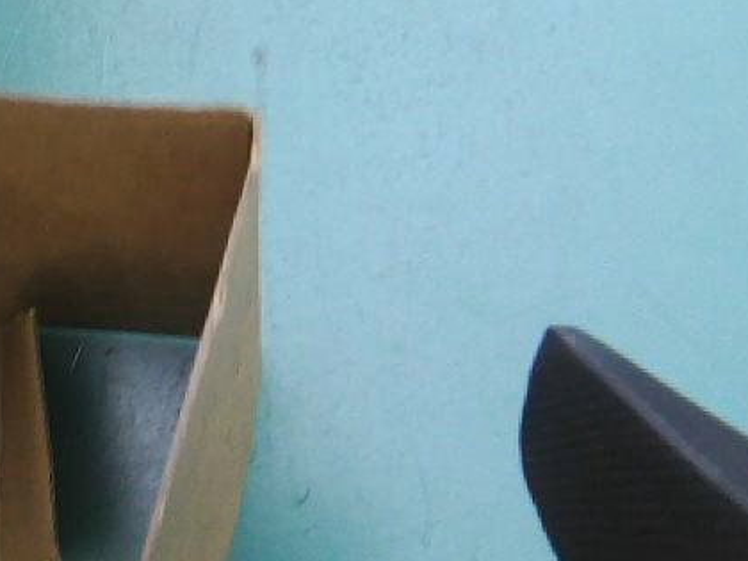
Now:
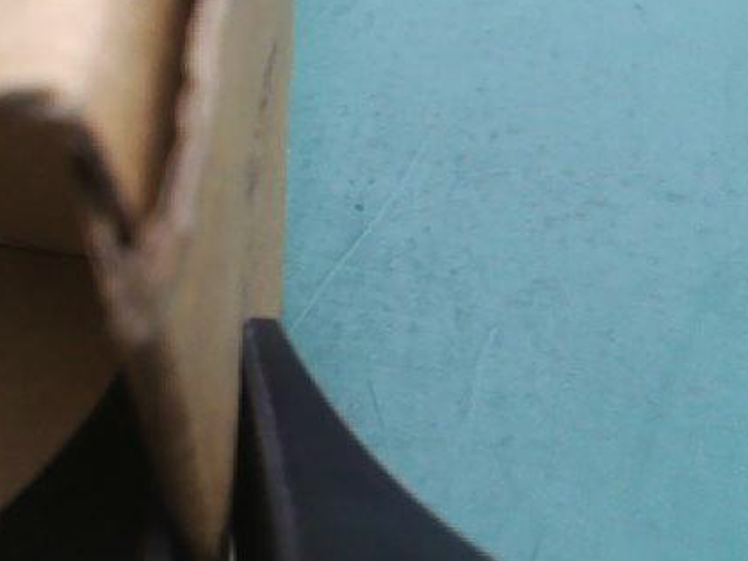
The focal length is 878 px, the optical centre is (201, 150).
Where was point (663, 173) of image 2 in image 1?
out of view
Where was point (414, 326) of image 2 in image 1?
[78, 27]
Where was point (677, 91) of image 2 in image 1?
out of view
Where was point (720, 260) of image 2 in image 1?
out of view
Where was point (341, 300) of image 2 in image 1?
[35, 27]
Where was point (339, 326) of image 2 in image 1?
[37, 41]
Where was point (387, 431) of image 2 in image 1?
[74, 83]
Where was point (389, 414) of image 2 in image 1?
[73, 74]
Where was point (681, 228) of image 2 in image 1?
out of view
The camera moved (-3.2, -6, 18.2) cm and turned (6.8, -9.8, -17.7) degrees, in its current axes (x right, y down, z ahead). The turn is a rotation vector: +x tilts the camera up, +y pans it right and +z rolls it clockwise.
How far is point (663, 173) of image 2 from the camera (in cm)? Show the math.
In image 1: out of view, so can't triangulate
Depth: about 25.3 cm
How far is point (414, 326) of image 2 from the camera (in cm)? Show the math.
In image 1: (78, 27)
Lens distortion: small
Without the rotation = (78, 27) rotated by (-6.8, 9.8, 17.7) degrees = (254, 123)
Shift in y = 123 - 326 = -203 px
Pixels from centre = 123 - 150 = -27 px
Depth = (focal length * move down - pixels from centre * move ahead) / shift = (878 * (-6) - (-27) * 18.2) / (-203) = (-5268 - (-491.4)) / (-203) = -4776.6 / (-203) = 23.5 cm
